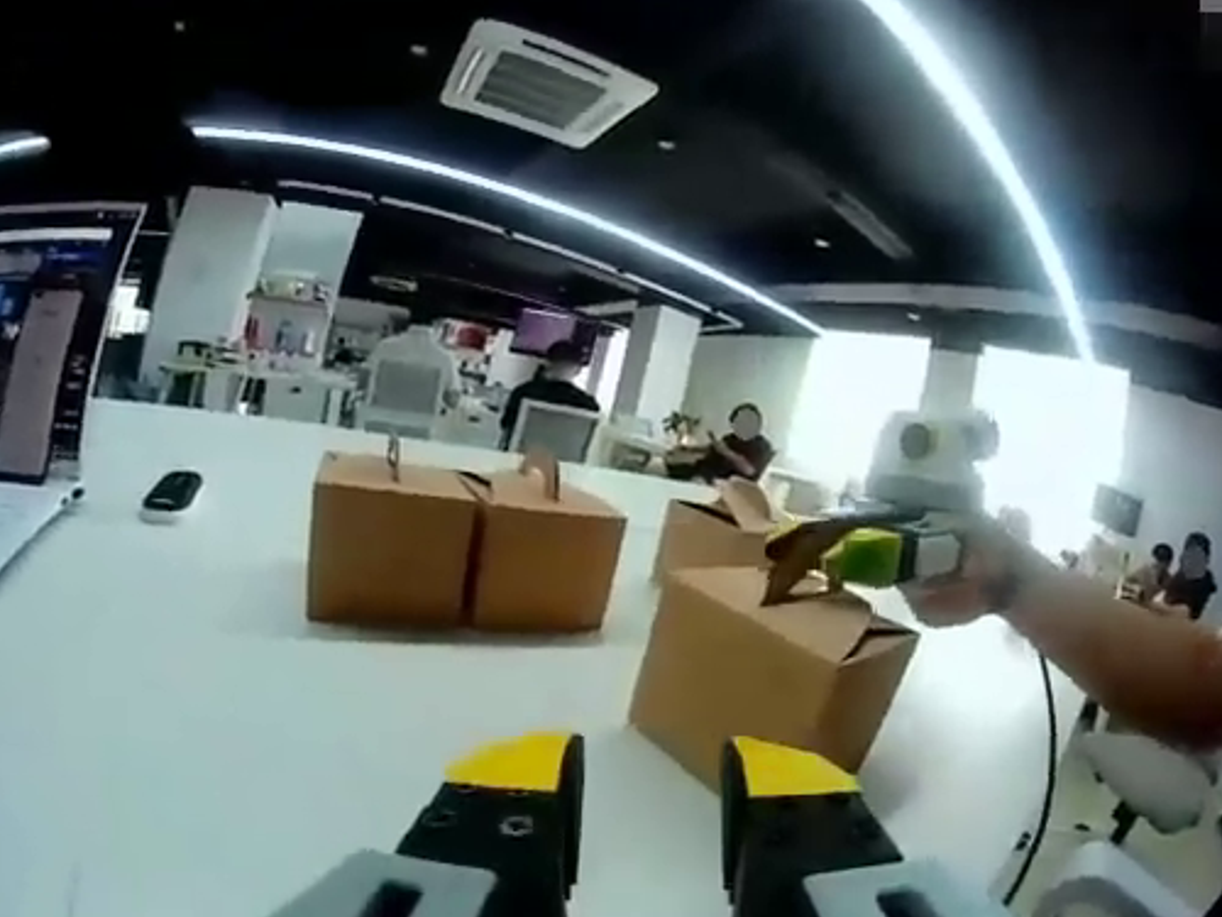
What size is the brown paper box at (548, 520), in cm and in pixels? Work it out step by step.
Actual span ≈ 11.5 cm
Opposite edges: (548, 456), (548, 629)
Span in the image = 629 - 456 = 173 px
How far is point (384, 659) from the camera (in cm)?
23.8
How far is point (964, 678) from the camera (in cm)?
39.1
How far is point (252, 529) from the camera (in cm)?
33.2
